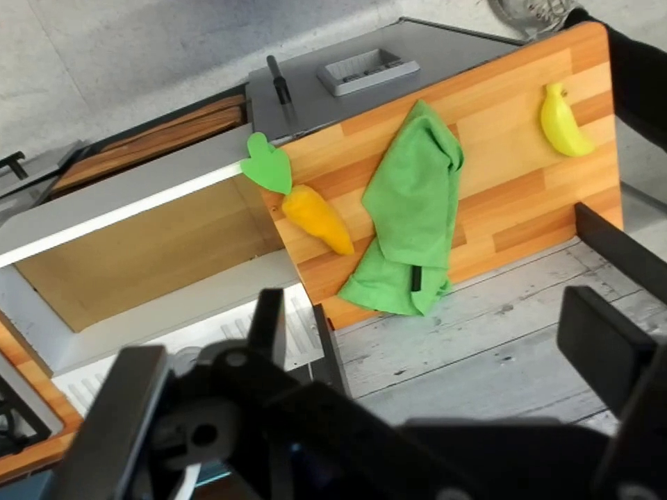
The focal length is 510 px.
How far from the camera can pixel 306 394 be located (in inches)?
3.67

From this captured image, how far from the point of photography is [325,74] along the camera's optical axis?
0.678m

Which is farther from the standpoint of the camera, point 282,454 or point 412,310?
point 412,310

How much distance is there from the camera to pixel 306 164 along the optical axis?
0.529m

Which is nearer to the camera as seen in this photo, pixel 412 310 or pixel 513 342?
pixel 513 342

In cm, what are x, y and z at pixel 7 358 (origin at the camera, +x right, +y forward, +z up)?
(-37.2, 58.7, -12.4)

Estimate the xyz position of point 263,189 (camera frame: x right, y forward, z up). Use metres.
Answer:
(-0.074, 0.540, 0.064)

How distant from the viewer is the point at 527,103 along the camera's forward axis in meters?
0.527

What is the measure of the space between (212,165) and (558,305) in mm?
404

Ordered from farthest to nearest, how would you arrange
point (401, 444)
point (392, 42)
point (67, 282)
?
1. point (392, 42)
2. point (67, 282)
3. point (401, 444)

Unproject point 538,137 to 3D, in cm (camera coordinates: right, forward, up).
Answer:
(22.0, 54.5, 12.1)

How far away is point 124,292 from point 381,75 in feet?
1.406

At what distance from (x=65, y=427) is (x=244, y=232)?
332 mm

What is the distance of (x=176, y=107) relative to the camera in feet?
3.339

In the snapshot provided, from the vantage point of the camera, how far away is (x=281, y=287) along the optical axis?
1.998ft

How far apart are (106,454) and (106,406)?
0.013 m

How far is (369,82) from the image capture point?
1.965 feet

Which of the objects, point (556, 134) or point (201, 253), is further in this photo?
point (201, 253)

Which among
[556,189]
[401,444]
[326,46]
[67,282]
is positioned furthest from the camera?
[326,46]

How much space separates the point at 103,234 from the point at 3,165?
1.286 ft

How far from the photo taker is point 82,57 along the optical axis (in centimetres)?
95.7

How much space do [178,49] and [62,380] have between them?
0.647 meters

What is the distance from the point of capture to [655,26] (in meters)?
1.036
